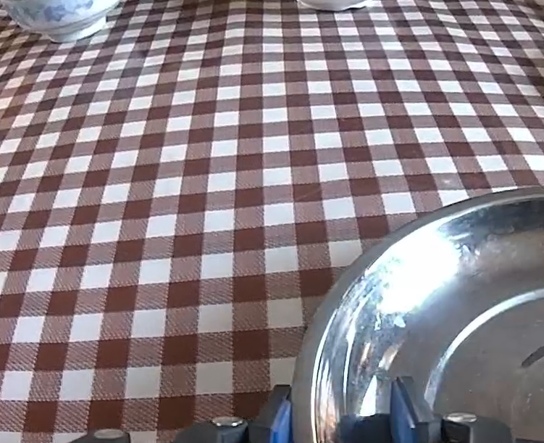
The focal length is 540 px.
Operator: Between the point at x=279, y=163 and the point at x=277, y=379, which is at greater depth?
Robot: point at x=279, y=163
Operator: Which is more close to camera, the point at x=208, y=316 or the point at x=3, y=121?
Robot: point at x=208, y=316
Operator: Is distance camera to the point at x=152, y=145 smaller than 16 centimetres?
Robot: no
